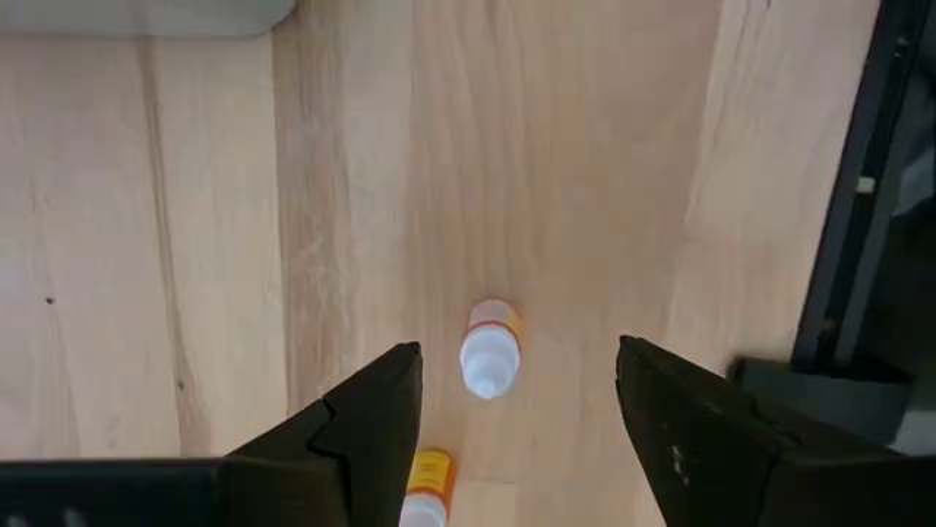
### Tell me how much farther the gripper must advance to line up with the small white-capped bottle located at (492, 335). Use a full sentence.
The approach depth from the fingertips to the small white-capped bottle located at (492, 335) is about 1.0 inches.

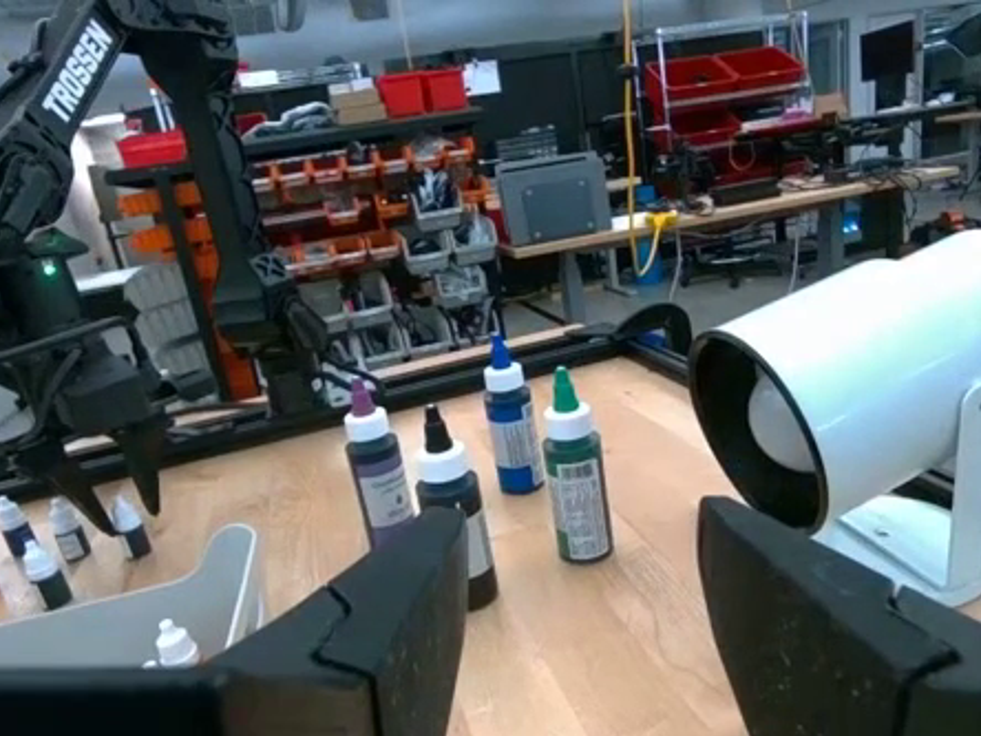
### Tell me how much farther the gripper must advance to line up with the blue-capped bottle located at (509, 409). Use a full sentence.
The approach depth from the fingertips to the blue-capped bottle located at (509, 409) is about 15.3 inches.

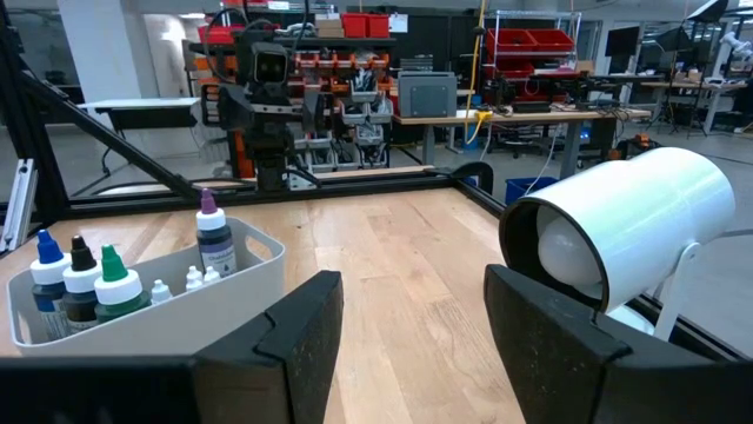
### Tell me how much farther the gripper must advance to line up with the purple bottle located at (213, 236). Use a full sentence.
The approach depth from the fingertips to the purple bottle located at (213, 236) is about 9.2 inches.

